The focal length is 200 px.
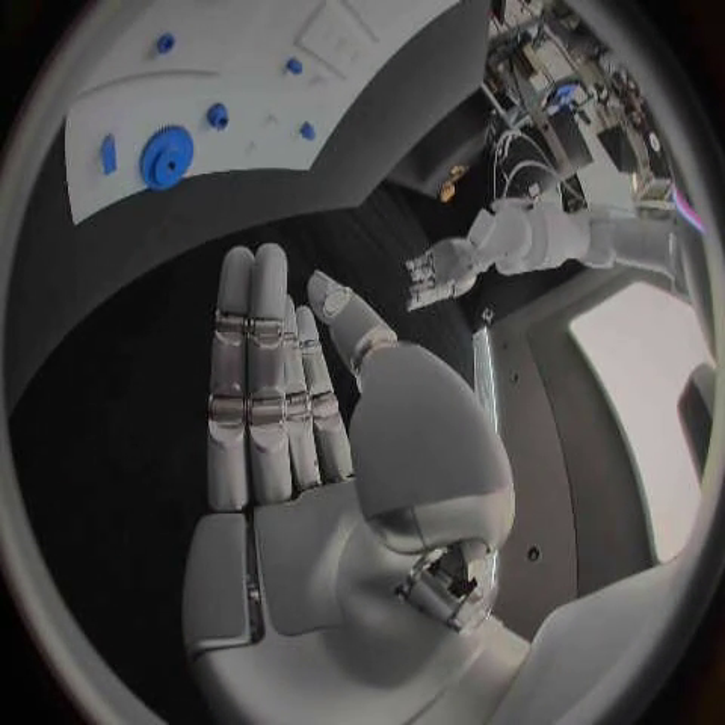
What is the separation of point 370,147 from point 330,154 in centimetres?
14.9

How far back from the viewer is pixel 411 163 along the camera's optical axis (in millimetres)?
1124

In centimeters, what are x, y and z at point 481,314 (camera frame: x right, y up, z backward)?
(188.5, 58.1, -273.4)

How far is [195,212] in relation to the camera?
213 mm

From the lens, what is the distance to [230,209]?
0.27 metres

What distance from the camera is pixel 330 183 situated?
0.45 meters

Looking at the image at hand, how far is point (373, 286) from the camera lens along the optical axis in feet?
3.79

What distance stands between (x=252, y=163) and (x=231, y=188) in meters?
0.04

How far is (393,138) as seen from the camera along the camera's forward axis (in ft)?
1.42

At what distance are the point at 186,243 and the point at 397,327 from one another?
1125mm

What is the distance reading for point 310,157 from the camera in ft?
1.01

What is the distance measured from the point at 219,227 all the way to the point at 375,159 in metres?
0.46

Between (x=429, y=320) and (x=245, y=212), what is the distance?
159.3 cm

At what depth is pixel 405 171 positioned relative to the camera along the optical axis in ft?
3.79

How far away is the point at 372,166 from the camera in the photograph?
20.58 inches

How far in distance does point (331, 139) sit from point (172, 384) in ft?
1.66

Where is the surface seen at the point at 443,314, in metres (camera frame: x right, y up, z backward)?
(0.905, 0.401, -2.004)

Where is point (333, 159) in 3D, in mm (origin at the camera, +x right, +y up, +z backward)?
(-53, 364, -369)
